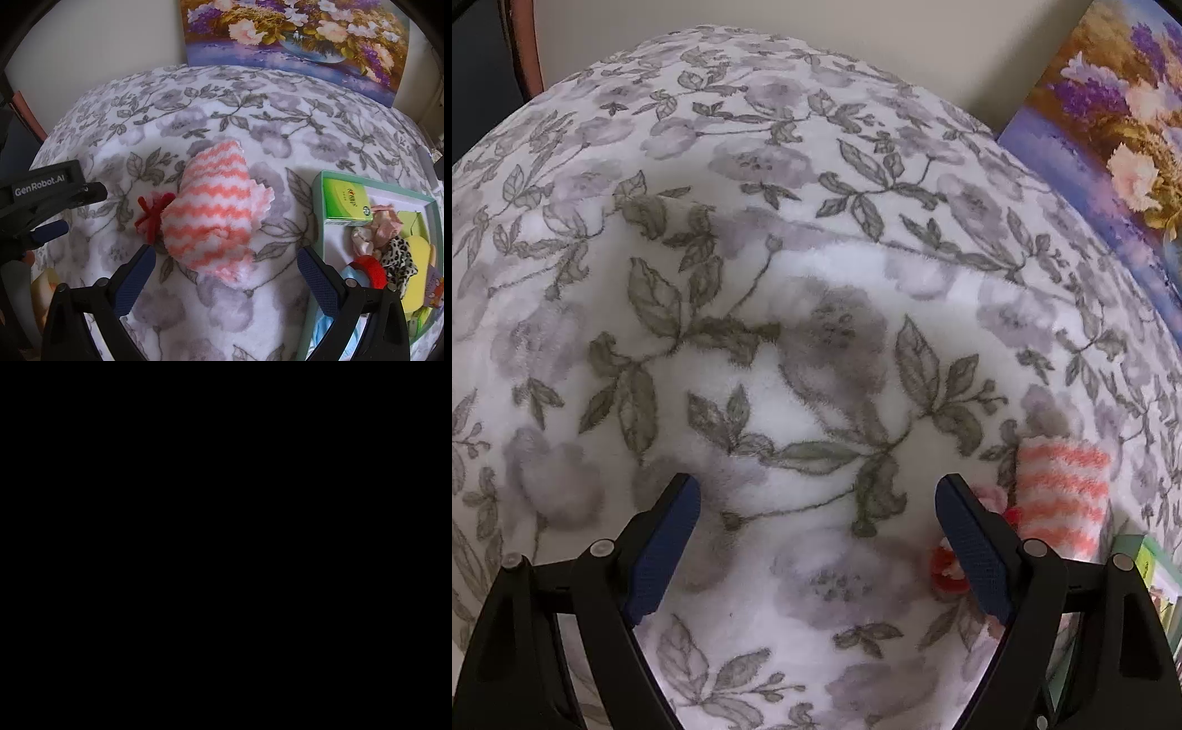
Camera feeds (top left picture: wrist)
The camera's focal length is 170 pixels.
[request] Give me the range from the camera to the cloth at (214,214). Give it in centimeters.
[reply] Maybe 14.2 cm.
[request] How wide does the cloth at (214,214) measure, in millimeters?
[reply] 83 mm wide.
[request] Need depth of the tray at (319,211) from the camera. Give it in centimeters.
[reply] Estimated at 14.5 cm.
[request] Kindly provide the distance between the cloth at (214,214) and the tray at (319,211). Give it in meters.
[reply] Close to 0.099 m.
